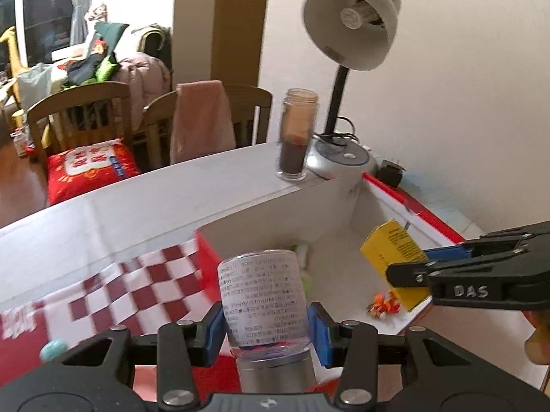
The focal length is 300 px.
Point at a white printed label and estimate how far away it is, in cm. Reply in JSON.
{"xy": [262, 294], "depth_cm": 12.9}
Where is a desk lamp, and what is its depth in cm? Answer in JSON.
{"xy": [350, 22], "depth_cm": 35.0}
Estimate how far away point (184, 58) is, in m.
1.726
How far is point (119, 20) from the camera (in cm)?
244.7
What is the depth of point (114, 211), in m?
0.480
